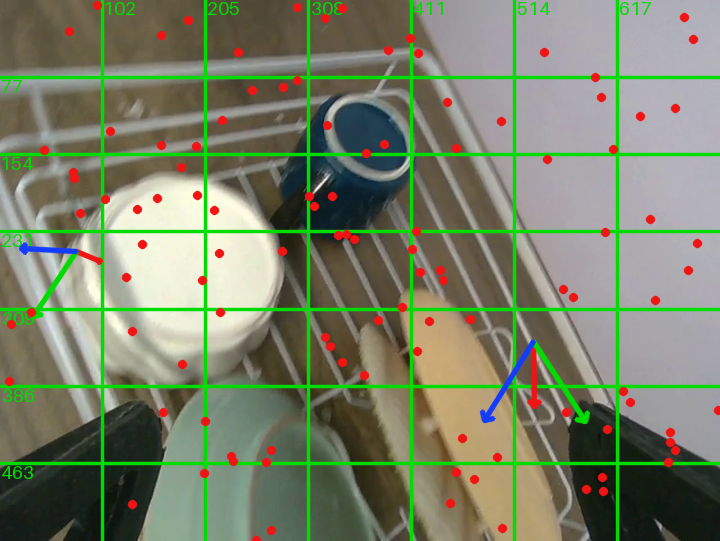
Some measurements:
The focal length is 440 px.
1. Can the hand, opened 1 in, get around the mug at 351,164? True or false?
False
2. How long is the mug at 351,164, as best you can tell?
4.5 in
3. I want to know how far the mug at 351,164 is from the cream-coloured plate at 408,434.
7.0 in
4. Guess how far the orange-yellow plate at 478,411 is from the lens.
9.4 in
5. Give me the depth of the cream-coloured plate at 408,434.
8.5 in
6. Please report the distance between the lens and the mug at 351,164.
11.8 in
